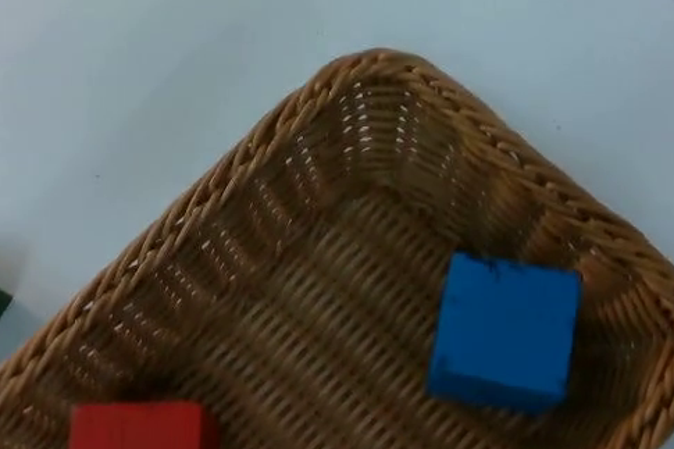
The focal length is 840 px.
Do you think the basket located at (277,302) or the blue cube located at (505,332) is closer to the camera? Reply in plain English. In the depth comparison of the basket located at (277,302) and the blue cube located at (505,332), the closer one is the blue cube.
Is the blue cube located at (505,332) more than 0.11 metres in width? no
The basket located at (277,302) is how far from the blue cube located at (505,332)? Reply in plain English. The blue cube located at (505,332) and the basket located at (277,302) are 11.0 centimetres apart.
